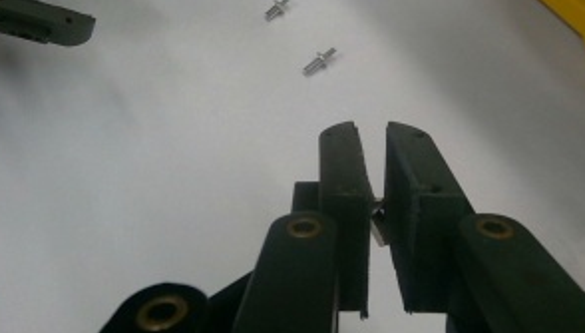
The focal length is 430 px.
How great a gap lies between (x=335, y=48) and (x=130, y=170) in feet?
0.43

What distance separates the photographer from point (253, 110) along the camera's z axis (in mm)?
241

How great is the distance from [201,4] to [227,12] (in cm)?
2.0

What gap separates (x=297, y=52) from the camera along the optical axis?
9.83 inches

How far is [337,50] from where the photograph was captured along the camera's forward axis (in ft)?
0.80

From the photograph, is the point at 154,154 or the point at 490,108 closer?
the point at 490,108

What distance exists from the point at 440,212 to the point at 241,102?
183 millimetres

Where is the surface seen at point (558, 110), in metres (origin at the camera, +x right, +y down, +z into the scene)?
(0.133, -0.028, 0.203)

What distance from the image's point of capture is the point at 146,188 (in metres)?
0.24

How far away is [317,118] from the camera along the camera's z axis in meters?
0.23

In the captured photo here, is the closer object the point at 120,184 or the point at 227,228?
the point at 227,228

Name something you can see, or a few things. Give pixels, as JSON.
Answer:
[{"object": "held pin", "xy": [375, 224]}]

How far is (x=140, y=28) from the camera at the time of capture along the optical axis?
28.2cm

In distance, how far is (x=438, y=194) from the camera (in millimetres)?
75

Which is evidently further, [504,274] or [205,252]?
[205,252]

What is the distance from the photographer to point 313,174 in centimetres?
21.9

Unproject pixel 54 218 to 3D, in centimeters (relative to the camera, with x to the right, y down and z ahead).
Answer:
(-12.5, 2.7, 24.2)

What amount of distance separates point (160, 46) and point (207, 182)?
3.93 inches
